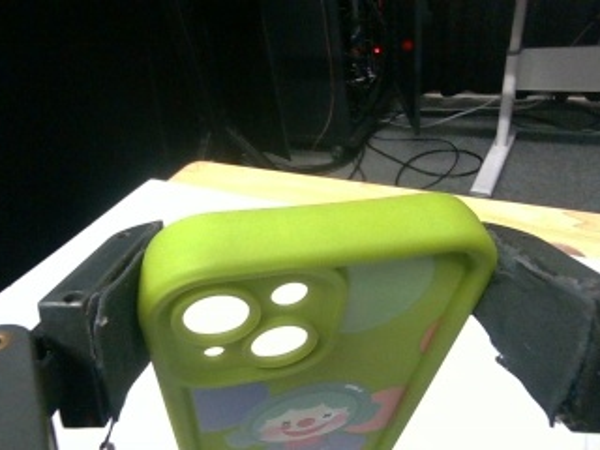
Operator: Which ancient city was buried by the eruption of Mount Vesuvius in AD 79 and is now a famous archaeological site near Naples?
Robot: The city was Pompeii.
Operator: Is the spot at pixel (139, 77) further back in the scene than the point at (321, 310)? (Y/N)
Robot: Y
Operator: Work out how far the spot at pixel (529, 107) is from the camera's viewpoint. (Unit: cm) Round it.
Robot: About 186cm from the camera.
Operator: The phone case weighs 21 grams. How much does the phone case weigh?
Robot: The phone case weighs 21 grams.
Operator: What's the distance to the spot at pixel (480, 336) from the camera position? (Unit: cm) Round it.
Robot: I'd say 33cm.
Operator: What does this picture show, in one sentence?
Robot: A robot gripper holds a green phone case with a cartoon clown face on it above a white surface, with dark equipment and cables in the background.
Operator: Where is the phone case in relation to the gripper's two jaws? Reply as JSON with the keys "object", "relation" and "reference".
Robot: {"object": "phone case", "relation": "between", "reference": "gripper jaws"}
